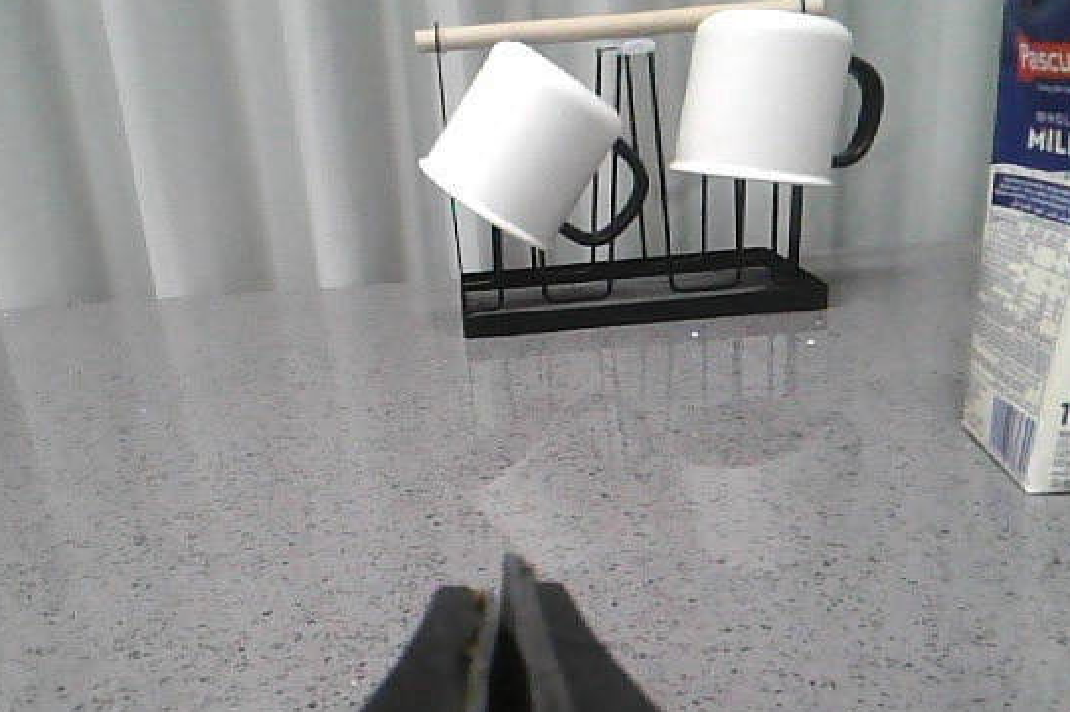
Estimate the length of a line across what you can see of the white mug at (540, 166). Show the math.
Real size ≈ 8.6 cm
Edge pixels: (500, 227), (590, 92)
Size in pixels = √((590 - 500)² + (227 - 92)²) = 162 px
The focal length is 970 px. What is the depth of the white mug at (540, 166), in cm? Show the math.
Depth = focal length · real size / size in pixels = 970 · 8.6 / 162 = 51.5 cm
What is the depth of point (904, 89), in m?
0.754
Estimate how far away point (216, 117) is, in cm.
74.3
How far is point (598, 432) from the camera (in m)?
0.443
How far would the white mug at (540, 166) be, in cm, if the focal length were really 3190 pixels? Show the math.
Depth = focal length · real size / size in pixels = 3190 · 8.6 / 162 = 169.3 cm
